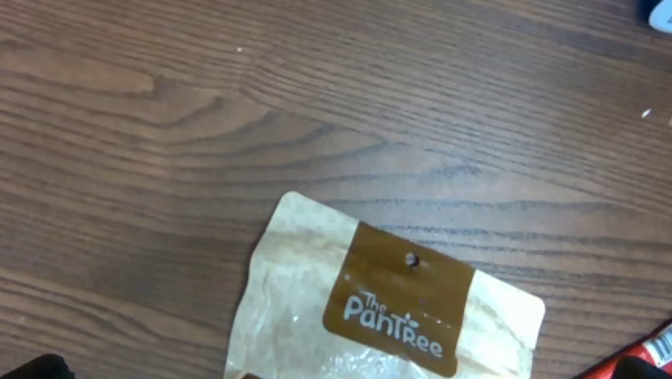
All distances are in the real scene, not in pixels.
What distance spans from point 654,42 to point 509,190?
126mm

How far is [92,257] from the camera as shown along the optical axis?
0.273 meters

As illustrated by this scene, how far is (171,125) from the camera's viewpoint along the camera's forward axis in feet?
0.929

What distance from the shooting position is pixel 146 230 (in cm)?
27.6

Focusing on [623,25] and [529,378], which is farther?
[623,25]

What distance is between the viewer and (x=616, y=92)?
0.966 ft

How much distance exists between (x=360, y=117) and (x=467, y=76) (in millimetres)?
67

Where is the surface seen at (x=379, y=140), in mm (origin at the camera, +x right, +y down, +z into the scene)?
(24, -27, 286)

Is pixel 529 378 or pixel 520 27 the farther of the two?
pixel 520 27

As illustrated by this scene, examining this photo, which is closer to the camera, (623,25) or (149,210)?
(149,210)

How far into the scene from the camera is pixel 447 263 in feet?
0.908

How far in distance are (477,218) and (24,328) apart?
25.6 centimetres

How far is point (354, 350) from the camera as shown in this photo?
0.241 m

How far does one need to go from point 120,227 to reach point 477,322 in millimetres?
200

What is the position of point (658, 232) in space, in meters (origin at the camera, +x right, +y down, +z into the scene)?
(0.185, 0.025, 0.286)

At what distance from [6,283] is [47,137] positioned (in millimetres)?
83

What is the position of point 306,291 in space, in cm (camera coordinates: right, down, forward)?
(-1.5, 5.1, 25.0)

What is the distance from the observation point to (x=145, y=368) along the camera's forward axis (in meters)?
0.268

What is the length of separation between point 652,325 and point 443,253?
0.126 meters

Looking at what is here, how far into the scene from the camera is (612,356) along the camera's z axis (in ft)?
0.909

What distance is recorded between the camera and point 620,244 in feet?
0.933
